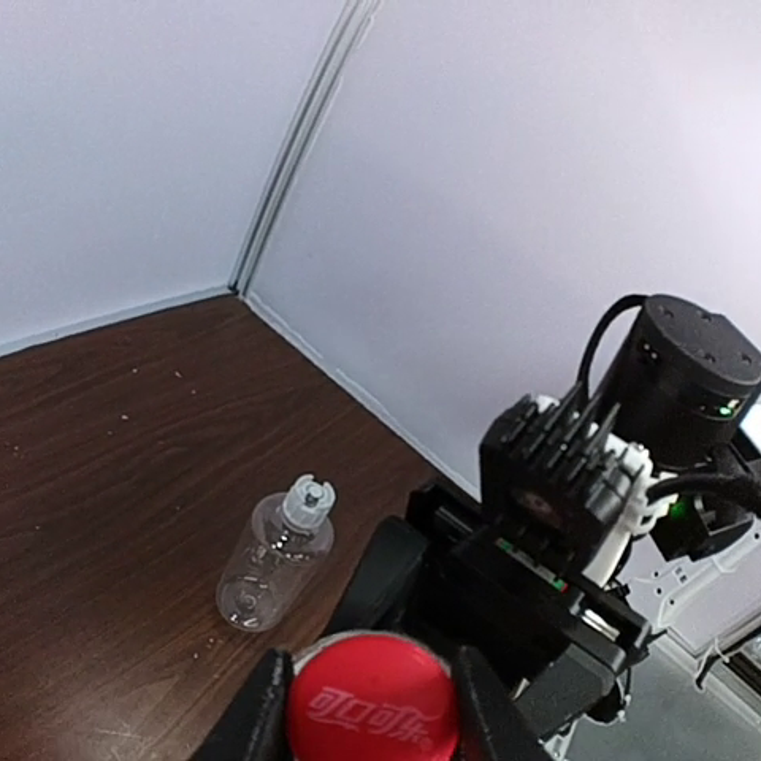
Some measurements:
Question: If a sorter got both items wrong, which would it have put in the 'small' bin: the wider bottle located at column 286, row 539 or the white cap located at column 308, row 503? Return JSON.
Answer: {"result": "the wider bottle"}

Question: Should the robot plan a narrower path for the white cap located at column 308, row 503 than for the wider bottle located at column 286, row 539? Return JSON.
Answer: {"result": "yes"}

